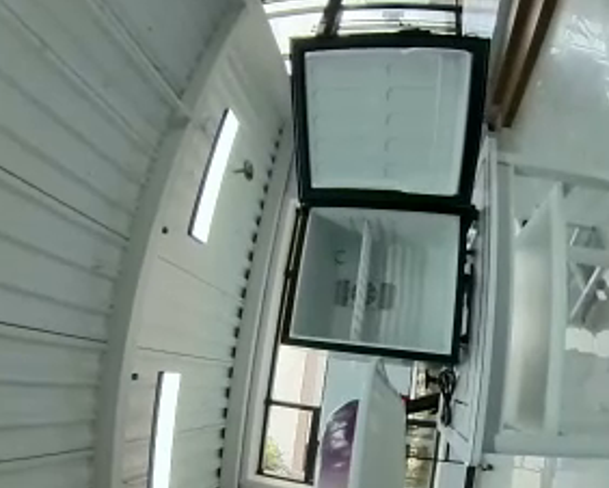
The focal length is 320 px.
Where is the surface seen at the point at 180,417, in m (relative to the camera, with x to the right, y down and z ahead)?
(-1.203, 1.510, 2.674)

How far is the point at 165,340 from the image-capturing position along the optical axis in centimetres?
262.0

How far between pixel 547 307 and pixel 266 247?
3.607 metres

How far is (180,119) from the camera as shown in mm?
2698

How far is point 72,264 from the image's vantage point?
1.879 metres

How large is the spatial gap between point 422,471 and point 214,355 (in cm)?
254.5

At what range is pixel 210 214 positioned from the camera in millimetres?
2664

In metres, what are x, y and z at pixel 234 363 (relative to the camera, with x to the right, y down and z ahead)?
(-0.857, 1.355, 3.655)

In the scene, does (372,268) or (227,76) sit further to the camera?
(227,76)

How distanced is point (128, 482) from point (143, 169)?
7.706 ft

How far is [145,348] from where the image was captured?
7.850 feet

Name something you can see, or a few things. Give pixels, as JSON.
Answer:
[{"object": "eggplant", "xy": [335, 441]}]

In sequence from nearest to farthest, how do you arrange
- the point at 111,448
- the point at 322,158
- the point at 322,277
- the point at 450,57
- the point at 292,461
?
the point at 450,57 < the point at 322,158 < the point at 322,277 < the point at 111,448 < the point at 292,461

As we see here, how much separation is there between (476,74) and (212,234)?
2982mm

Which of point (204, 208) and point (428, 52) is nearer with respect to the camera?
point (428, 52)

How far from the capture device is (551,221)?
0.738 meters

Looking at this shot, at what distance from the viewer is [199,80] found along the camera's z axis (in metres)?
2.862

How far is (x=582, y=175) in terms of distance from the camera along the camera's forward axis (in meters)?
0.676
